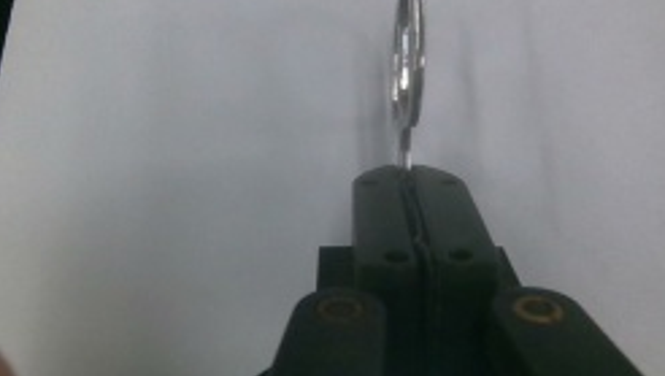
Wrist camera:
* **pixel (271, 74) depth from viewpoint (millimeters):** 127
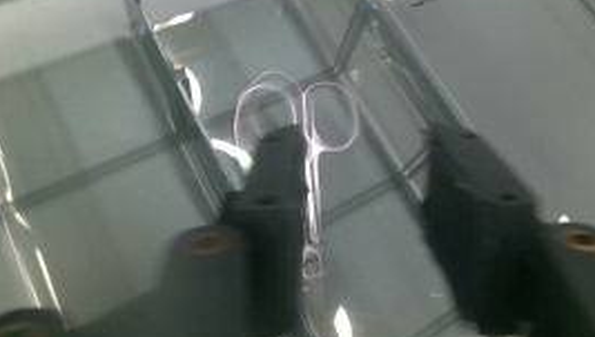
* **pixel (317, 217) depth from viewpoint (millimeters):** 165
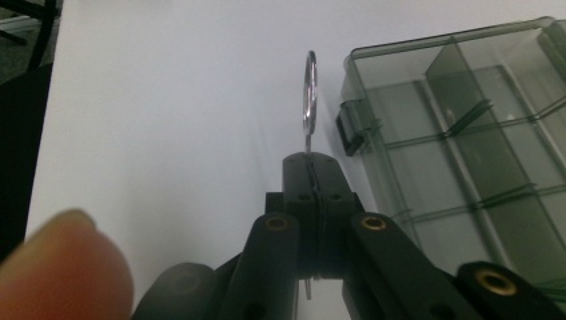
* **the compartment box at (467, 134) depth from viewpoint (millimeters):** 173
